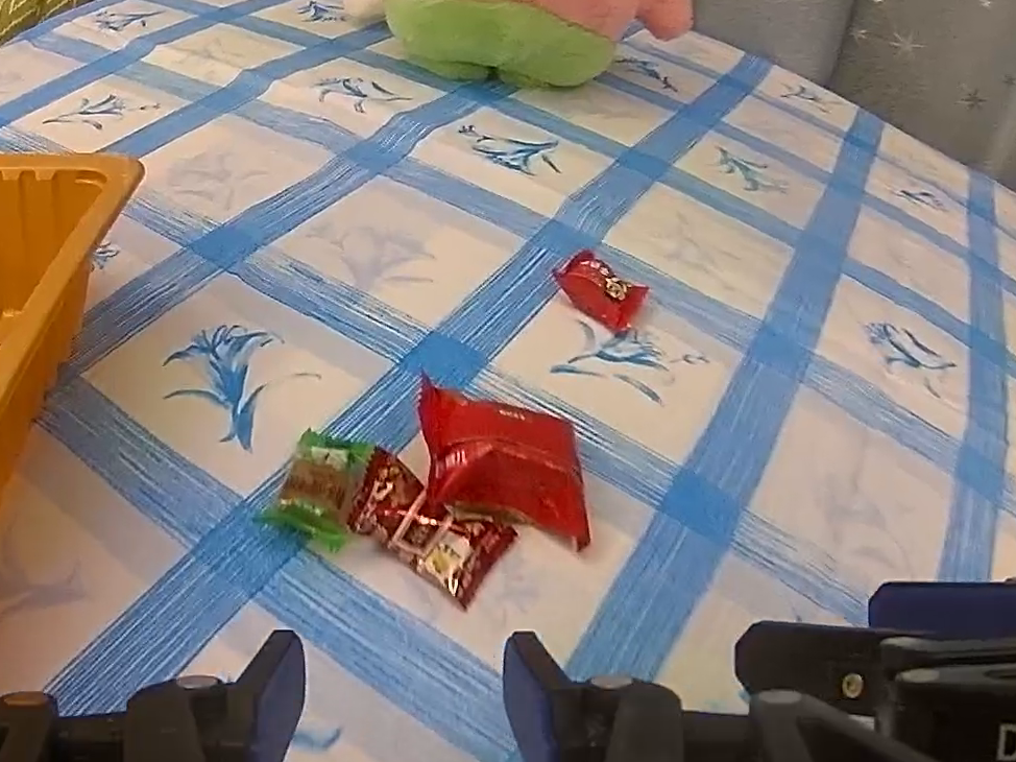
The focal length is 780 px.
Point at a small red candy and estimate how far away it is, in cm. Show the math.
Position in the image: (599, 287)
Endpoints: (561, 267), (639, 316)
Apparent span = √((639 − 561)² + (316 − 267)²) = 92 px
Physical span ≈ 4.0 cm
Depth = focal length × physical span ÷ apparent span = 780 × 4.0 ÷ 92 = 33.9 cm
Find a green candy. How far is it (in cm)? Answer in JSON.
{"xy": [316, 491], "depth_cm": 24.5}
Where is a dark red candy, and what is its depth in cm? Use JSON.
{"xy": [427, 528], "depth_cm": 24.0}
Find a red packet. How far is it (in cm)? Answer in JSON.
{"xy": [511, 466], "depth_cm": 24.0}
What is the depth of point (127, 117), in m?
0.422
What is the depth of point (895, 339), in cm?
34.5
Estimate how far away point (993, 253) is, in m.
0.431
